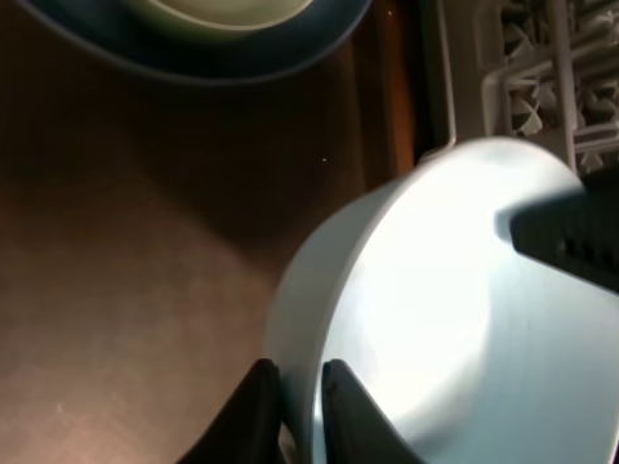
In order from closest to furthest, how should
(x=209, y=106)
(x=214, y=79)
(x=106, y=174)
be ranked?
(x=214, y=79) < (x=106, y=174) < (x=209, y=106)

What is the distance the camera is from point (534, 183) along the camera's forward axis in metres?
0.128

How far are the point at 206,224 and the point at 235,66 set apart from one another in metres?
0.081

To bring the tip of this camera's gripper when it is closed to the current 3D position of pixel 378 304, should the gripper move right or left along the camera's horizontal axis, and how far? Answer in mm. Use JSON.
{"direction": "right", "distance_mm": 27}

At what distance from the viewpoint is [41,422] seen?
0.183 m

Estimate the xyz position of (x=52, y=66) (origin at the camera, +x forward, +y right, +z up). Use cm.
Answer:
(18.6, -11.8, 7.6)

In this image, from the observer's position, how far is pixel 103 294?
0.196 meters

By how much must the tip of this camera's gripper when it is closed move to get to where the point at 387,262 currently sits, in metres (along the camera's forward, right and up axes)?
(0.044, 0.030, 0.024)

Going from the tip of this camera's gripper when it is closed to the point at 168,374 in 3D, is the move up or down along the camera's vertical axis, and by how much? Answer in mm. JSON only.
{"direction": "down", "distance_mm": 38}

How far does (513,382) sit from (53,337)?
195mm

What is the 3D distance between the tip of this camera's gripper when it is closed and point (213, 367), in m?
0.138

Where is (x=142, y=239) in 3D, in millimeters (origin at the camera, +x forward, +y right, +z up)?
(204, -83, -3)

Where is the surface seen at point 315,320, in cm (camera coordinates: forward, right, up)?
(8.6, 0.1, -1.8)

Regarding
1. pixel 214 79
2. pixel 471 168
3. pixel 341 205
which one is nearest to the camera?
pixel 471 168

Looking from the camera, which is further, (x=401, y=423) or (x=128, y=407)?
(x=128, y=407)

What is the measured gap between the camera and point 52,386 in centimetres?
18.5

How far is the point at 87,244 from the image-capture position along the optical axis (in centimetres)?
19.2

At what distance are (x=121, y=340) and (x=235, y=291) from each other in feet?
0.199

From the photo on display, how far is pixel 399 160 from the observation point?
276 mm

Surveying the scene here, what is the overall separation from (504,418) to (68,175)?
0.682 ft

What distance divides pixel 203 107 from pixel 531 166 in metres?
0.160

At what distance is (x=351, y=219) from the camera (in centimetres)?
10.0

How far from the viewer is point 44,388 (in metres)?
0.184

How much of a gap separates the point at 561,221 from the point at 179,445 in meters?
0.200

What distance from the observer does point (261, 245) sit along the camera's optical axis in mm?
232

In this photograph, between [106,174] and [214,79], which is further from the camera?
[106,174]

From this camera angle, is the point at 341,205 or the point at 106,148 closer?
the point at 106,148
